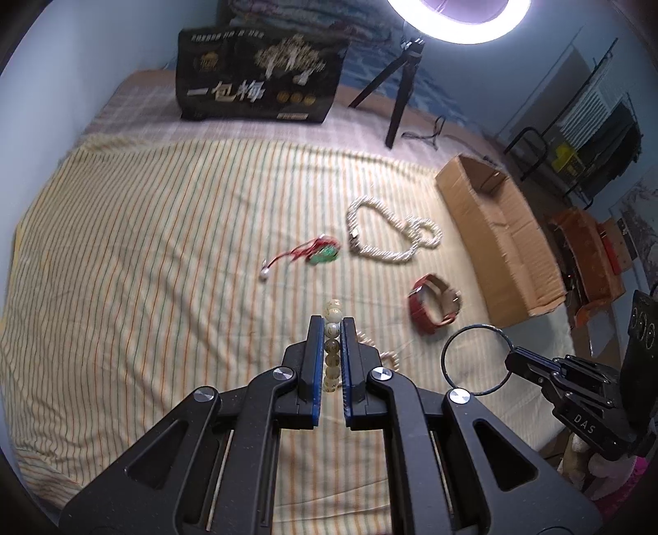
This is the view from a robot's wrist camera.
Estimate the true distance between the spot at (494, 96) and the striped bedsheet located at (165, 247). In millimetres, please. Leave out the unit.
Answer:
2279
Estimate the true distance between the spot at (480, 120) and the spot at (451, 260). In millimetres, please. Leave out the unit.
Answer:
2085
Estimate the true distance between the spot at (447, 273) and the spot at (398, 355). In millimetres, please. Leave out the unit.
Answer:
130
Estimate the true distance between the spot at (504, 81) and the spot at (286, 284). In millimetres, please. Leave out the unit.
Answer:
2216
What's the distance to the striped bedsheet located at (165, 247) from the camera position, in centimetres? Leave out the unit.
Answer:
20.4
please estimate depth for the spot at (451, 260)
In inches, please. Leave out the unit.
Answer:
12.0
